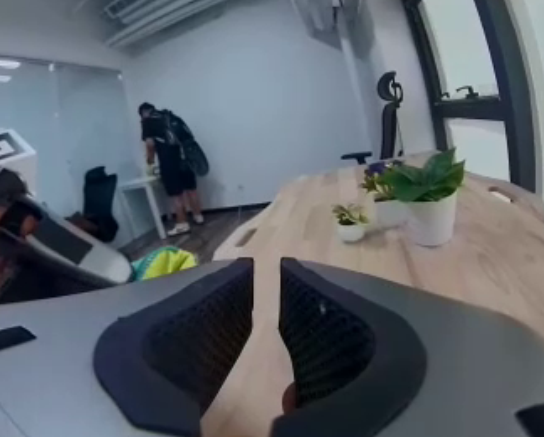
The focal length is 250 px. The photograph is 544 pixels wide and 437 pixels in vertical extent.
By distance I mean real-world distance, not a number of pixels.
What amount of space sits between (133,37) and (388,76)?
3358 millimetres

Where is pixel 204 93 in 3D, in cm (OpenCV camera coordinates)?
(-90.0, -158.5, 294.3)

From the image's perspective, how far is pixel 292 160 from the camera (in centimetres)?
299.4

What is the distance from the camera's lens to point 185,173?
2.969 meters

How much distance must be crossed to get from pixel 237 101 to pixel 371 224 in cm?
281.4

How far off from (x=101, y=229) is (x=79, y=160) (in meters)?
1.014

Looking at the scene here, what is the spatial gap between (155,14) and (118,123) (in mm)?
1604

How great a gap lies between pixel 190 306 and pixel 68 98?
3.548m

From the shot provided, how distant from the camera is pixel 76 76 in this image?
234.5cm

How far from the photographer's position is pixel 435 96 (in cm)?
142.6

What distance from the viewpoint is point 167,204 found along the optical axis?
3.485m

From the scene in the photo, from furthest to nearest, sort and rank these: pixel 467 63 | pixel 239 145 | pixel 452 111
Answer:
pixel 239 145
pixel 452 111
pixel 467 63

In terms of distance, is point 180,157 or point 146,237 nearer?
point 180,157

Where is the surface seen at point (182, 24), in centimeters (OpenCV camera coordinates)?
(-126.2, -256.2, 265.1)

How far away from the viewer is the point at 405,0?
1217mm

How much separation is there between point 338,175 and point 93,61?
11.229 feet

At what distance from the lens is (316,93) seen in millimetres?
2623

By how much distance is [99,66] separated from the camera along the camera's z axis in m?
2.554

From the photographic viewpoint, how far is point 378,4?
1303 mm

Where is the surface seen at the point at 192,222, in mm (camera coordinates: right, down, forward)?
(-1068, 85, 3421)

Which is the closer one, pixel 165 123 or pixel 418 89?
pixel 418 89

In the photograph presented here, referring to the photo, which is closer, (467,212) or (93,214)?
(467,212)

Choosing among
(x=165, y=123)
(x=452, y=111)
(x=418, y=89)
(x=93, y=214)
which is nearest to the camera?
(x=452, y=111)
